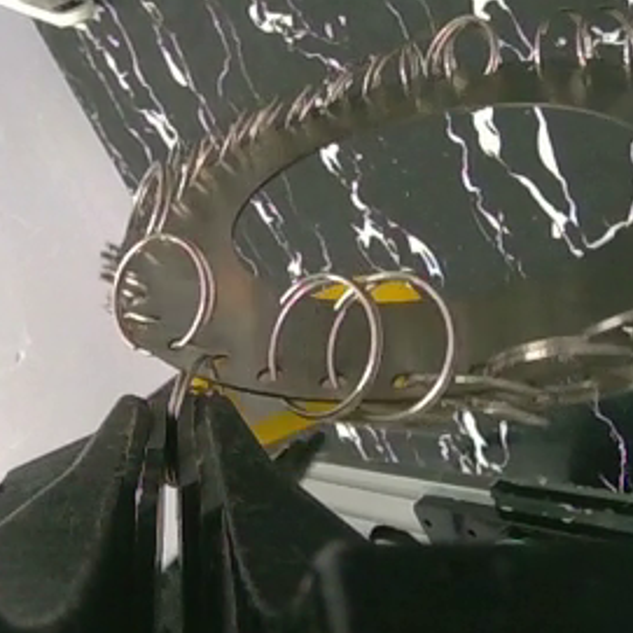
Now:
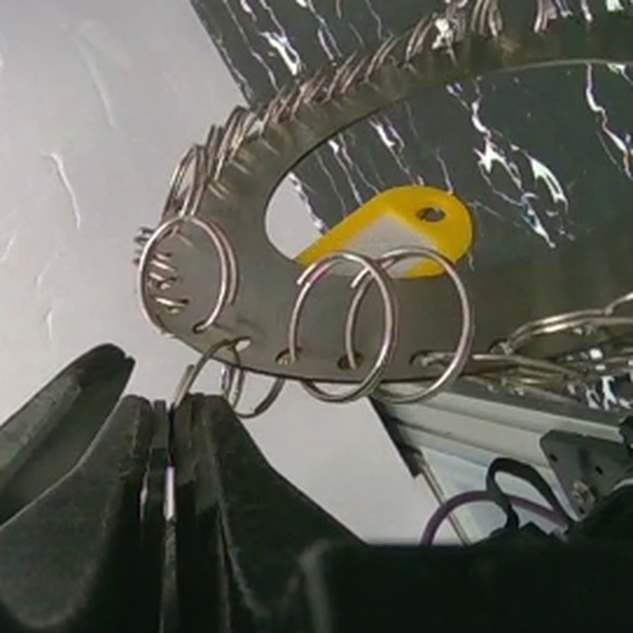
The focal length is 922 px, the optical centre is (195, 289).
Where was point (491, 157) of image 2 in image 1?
[370, 234]
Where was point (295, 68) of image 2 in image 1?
[173, 145]
